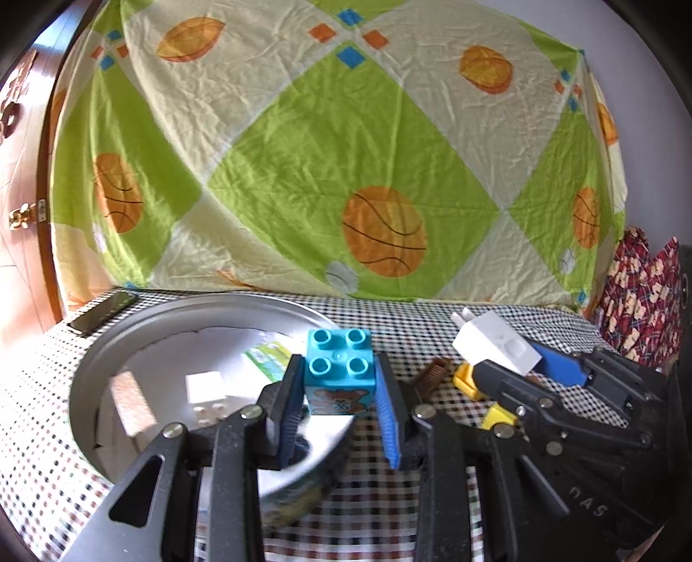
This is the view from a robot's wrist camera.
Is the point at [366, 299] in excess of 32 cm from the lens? Yep.
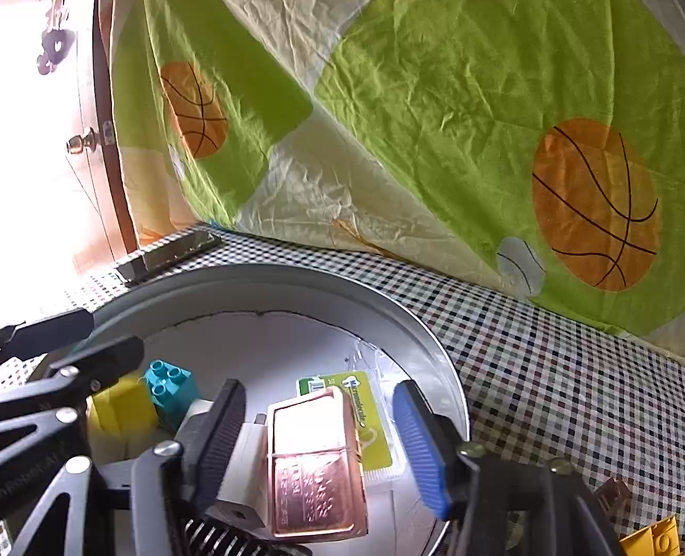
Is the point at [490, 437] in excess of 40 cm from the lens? Nope.
